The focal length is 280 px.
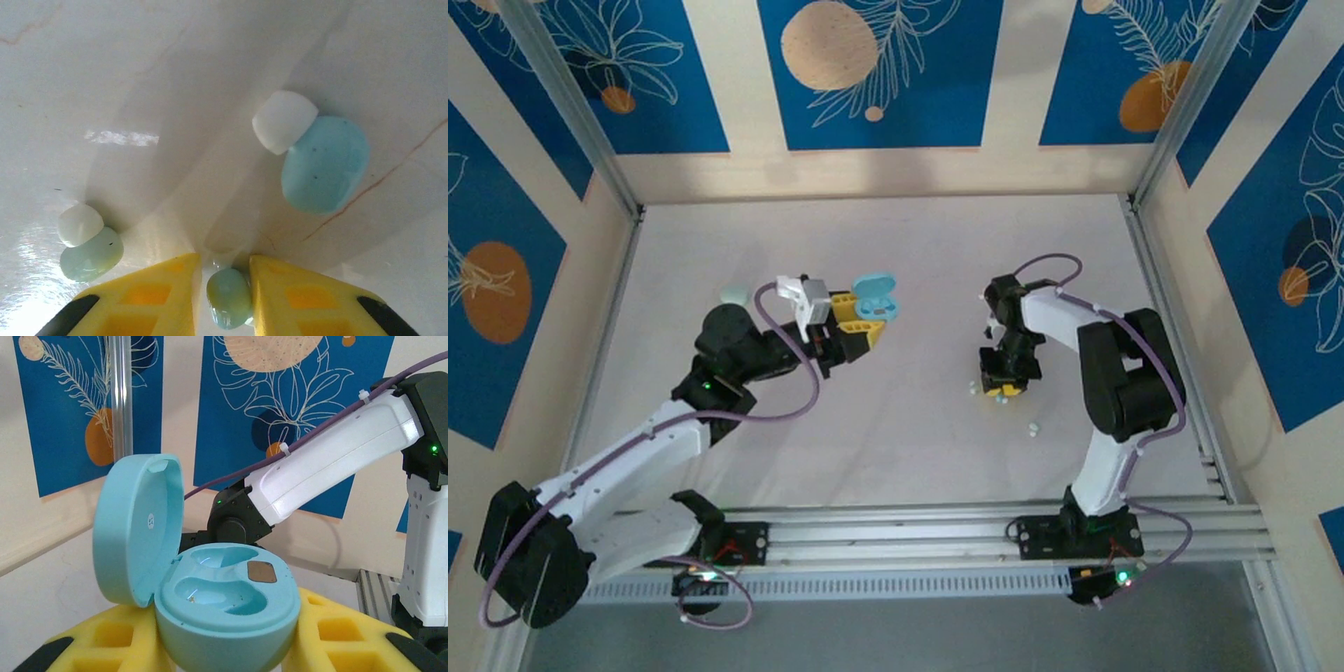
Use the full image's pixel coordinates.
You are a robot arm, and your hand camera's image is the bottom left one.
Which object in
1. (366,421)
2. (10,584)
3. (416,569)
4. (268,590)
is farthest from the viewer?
(10,584)

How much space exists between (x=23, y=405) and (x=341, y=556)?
32.00 inches

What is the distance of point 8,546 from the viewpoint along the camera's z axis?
1.896ft

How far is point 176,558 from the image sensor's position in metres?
0.094

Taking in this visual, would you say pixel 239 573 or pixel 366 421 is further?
pixel 366 421

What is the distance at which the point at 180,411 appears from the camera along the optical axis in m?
0.756

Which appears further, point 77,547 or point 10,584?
point 77,547

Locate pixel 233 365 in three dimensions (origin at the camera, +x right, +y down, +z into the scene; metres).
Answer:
(0.021, -0.337, 0.674)

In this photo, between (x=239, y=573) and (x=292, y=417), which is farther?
(x=292, y=417)

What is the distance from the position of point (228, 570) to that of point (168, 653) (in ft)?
0.090

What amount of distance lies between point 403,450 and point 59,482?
0.705 meters

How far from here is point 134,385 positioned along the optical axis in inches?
30.55

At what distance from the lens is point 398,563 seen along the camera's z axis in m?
0.684

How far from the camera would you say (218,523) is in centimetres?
30.5

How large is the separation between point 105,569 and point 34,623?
533mm

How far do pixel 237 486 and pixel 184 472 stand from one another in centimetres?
49.6

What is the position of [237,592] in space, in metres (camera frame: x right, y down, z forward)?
(0.004, 0.025, 0.076)

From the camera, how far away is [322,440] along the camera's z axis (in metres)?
0.281

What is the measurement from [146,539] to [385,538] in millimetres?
731

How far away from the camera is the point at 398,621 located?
393 millimetres

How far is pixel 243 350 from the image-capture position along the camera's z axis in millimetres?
655

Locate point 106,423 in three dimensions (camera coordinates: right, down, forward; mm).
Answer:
(-335, -226, 778)

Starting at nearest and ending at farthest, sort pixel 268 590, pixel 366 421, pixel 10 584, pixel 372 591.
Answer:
pixel 268 590
pixel 366 421
pixel 10 584
pixel 372 591
